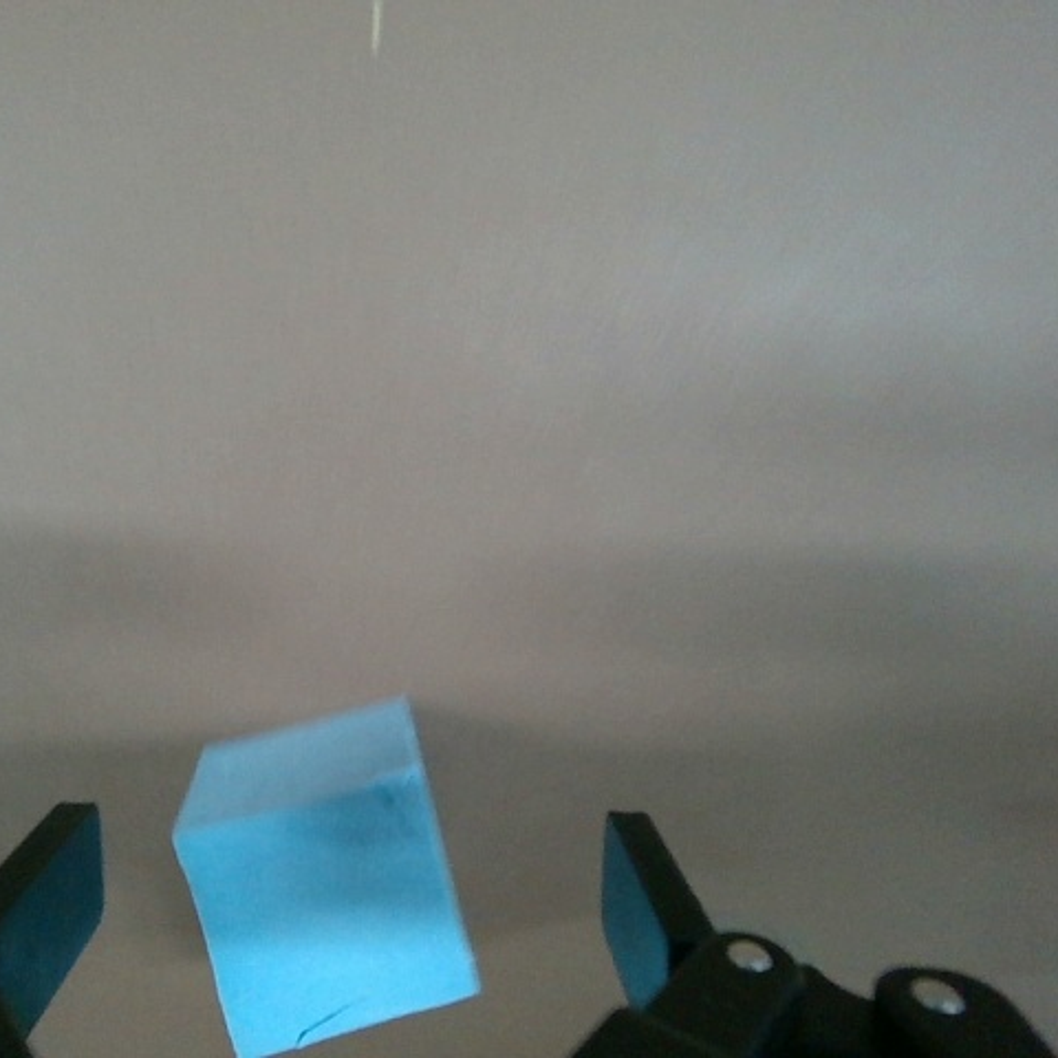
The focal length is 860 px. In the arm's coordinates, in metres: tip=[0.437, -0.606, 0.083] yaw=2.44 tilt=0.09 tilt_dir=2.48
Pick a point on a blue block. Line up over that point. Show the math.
Blue block: at (325, 882)
Where the gripper would land: (351, 819)
Offset right in the picture ≈ -0.006 m
Offset up in the picture ≈ -0.014 m
Picture right, in the arm's axes = (cos(yaw), sin(yaw)) = (cos(2.44), sin(2.44)) = (-0.764, 0.645)
Picture up, in the arm's axes = (-sin(yaw), cos(yaw)) = (-0.645, -0.764)
Move = offset right × picture right + offset up × picture up = -0.006 × (-0.764, 0.645) + (-0.014) × (-0.645, -0.764) = (0.014, 0.007) m
Target = tip + move = (0.437, -0.606) + (0.014, 0.007) = (0.451, -0.599) m
Length of the move = √(0.014² + 0.007²) = 0.016 m
Lined up to begin with (within 0.02 m)? 0.016 < 0.02, so yes
